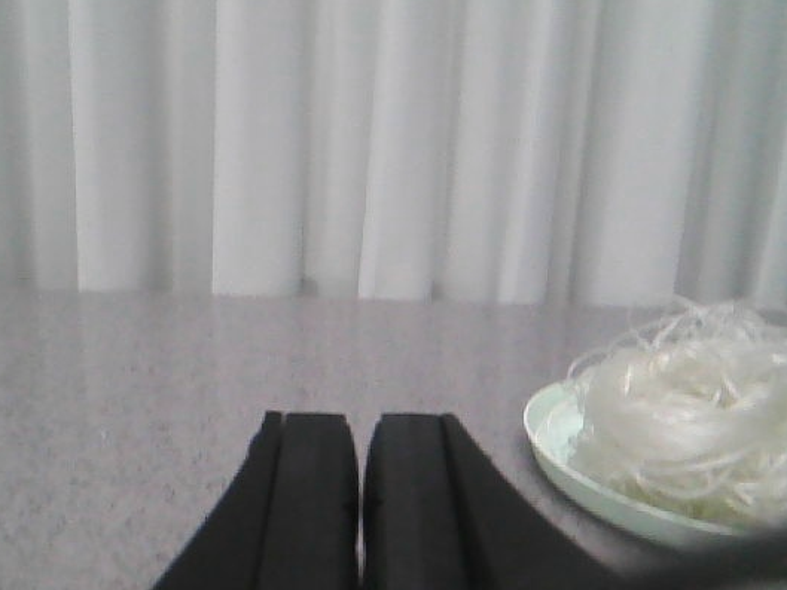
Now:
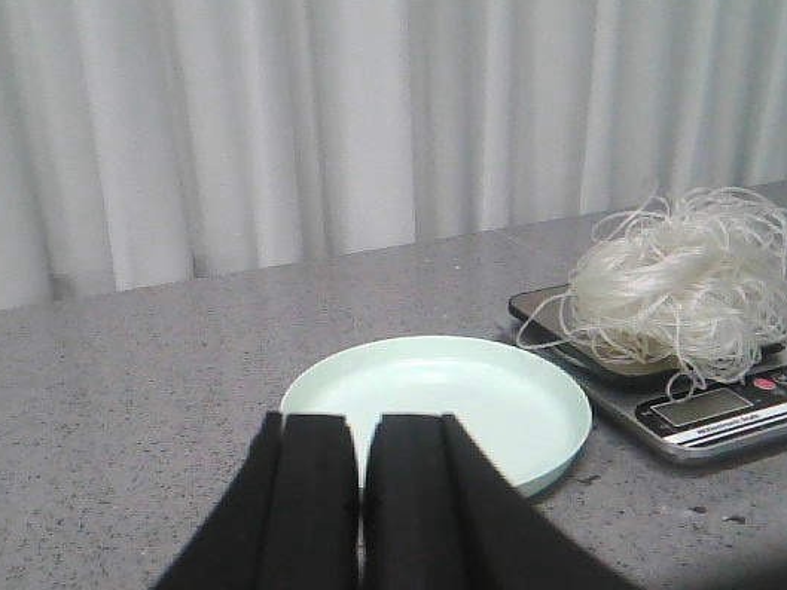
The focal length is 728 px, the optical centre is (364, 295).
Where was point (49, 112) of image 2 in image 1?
[334, 122]
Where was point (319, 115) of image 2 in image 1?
[587, 158]
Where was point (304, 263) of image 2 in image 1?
[545, 305]
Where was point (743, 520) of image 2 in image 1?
out of view
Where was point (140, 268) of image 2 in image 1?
[383, 280]
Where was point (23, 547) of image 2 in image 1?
hidden
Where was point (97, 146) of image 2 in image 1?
[370, 156]
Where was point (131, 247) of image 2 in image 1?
[380, 258]
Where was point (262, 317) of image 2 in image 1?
[500, 340]
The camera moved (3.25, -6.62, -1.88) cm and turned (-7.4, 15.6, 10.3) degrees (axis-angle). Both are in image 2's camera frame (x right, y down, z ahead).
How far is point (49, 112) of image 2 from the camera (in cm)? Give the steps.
In image 1: (334, 122)
Lens distortion: small
Without the rotation = (334, 122) rotated by (7.4, -15.6, -10.3) degrees = (80, 34)
Shift in y = 34 − 112 = -78 px
Pixels from centre = 34 − 295 = -261 px
Depth = (focal length × move down − pixels from centre × move ahead) / shift = (728 × (-6.62) − (-261) × (-1.88)) / (-78) = (-4819.36 − 490.68) / (-78) = -5310.04 / (-78) = 68.1 cm
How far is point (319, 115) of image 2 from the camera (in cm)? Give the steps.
In image 1: (587, 158)
Lens distortion: small
Without the rotation = (587, 158) rotated by (7.4, -15.6, -10.3) degrees = (351, 45)
Shift in y = 45 − 115 = -70 px
Pixels from centre = 45 − 295 = -250 px
Depth = (focal length × move down − pixels from centre × move ahead) / shift = (728 × (-6.62) − (-250) × (-1.88)) / (-70) = (-4819.36 − 470) / (-70) = -5289.36 / (-70) = 75.6 cm
